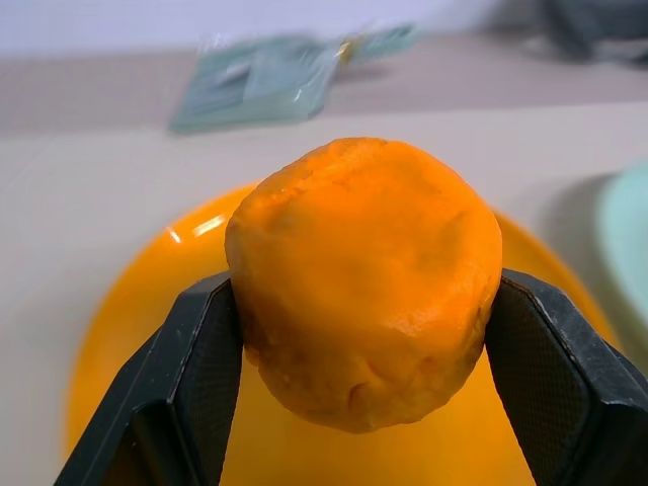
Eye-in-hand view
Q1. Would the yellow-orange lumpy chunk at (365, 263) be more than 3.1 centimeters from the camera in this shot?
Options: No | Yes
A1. Yes

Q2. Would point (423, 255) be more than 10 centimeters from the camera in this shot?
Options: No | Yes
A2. No

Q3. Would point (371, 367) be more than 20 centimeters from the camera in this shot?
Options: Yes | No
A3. No

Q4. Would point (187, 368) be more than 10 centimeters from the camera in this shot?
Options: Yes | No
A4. No

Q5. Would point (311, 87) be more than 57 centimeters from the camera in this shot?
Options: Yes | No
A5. No

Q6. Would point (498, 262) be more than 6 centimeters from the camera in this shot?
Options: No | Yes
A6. Yes

